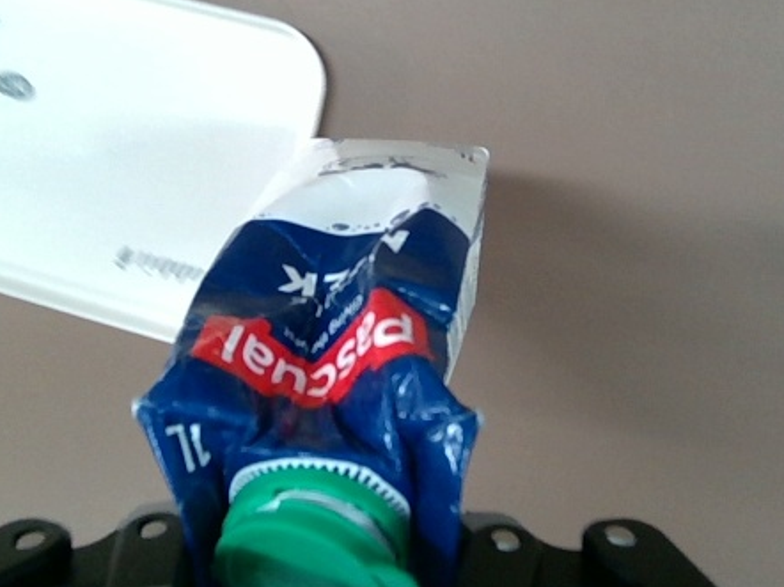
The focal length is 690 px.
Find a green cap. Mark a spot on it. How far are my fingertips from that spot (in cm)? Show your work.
Where the fingertips would meet: pixel (322, 479), depth ~ 16.4 cm
Green cap: pixel (320, 566), depth ~ 10.3 cm
Forward = object depth - fingertip depth = 10.3 - 16.4 = -6.1 cm
Right of the fingertips ~ 0.4 cm
Down from the fingertips ~ -0.9 cm
Straight-line distance = sqrt(forward**2 + right**2 + down**2) = sqrt((-6.1)**2 + 0.4**2 + (-0.9)**2) = 6.2 cm
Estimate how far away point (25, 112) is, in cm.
44.7
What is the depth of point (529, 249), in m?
0.421
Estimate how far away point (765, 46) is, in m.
0.370
